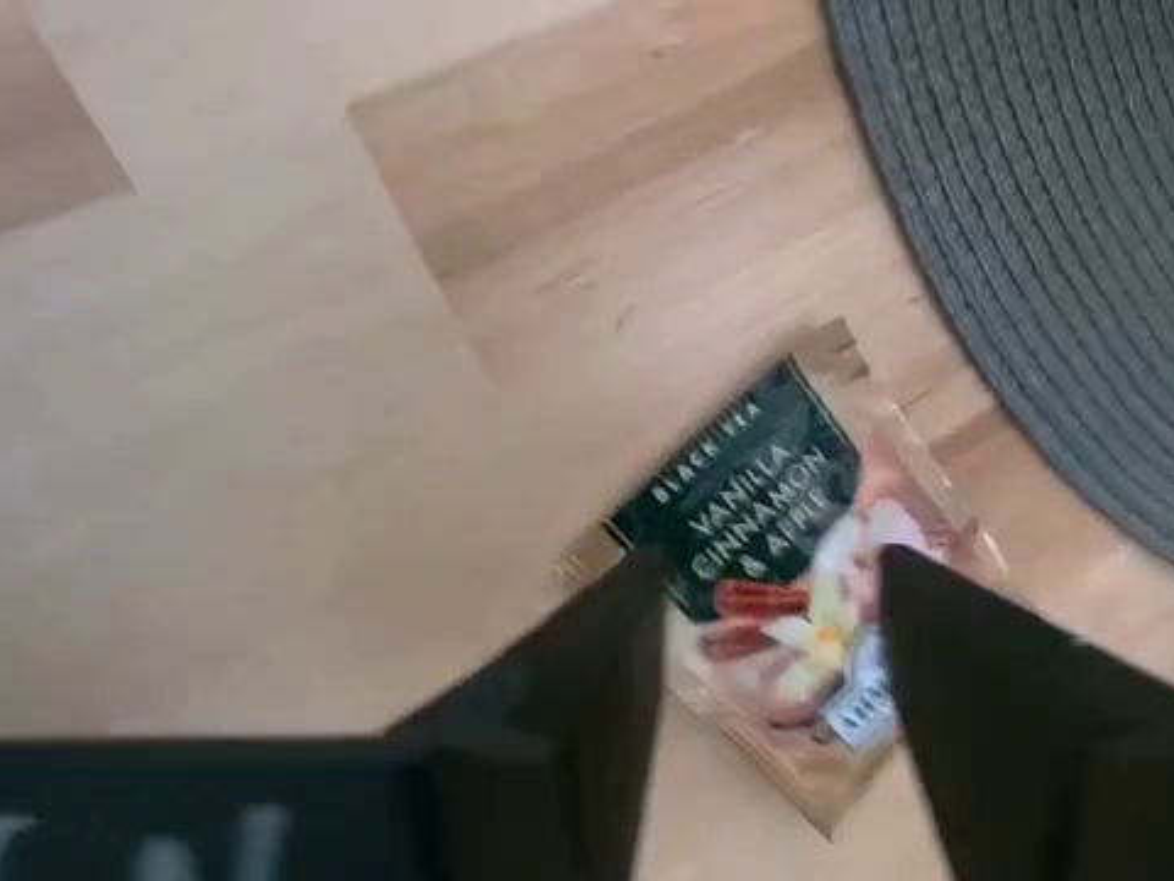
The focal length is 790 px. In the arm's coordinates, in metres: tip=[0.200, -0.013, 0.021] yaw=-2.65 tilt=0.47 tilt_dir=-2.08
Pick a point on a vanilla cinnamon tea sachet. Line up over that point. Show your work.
Vanilla cinnamon tea sachet: pixel (774, 568)
Where the gripper would land: (702, 546)
Error right in the image ≈ 0.013 m
Error up in the image ≈ -0.006 m
Image right, in the arm's axes = (cos(yaw), sin(yaw)) = (cos(-2.65), sin(-2.65)) = (-0.882, -0.472)
Image up, in the arm's axes = (-sin(yaw), cos(yaw)) = (0.472, -0.882)
Move = error right · image right + error up · image up = 0.013 · (-0.882, -0.472) + (-0.006) · (0.472, -0.882) = (-0.014, -0.001) m
New position = tip + move = (0.200, -0.013) + (-0.014, -0.001) = (0.186, -0.014) m
Distance to move = √((-0.014)² + (-0.001)²) = 0.014 m
Lined up before moving (within 0.02 m)? 0.014 < 0.02, so yes
